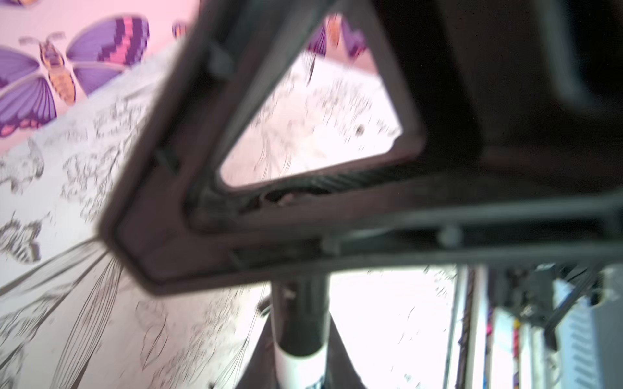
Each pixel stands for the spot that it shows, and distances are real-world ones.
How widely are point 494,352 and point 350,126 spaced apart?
1.168ft

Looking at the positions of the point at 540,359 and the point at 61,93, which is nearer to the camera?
the point at 540,359

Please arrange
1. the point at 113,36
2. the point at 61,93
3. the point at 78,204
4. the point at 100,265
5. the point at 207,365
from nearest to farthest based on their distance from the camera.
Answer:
the point at 207,365 → the point at 100,265 → the point at 78,204 → the point at 61,93 → the point at 113,36

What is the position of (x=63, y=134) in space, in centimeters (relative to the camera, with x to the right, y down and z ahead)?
(-41.7, -9.2, 38.7)

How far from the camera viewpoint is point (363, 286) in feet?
0.929

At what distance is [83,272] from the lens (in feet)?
0.915

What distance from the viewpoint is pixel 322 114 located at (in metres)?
0.431

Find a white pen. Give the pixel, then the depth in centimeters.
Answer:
(300,369), 6.2 centimeters

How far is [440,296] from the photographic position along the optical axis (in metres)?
0.280

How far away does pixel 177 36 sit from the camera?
0.556m

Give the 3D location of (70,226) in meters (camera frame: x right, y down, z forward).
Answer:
(-0.321, 0.048, 0.308)

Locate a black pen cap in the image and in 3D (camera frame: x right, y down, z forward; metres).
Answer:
[300, 320], at (0.000, 0.034, 0.060)

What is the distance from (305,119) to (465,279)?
344mm

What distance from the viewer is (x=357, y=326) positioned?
0.855ft

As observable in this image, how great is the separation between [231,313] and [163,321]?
0.255ft

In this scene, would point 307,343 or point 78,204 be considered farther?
point 78,204

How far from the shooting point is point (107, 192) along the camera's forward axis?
1.097ft

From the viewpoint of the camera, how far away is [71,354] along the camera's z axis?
9.40 inches

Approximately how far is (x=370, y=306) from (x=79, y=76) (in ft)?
2.065
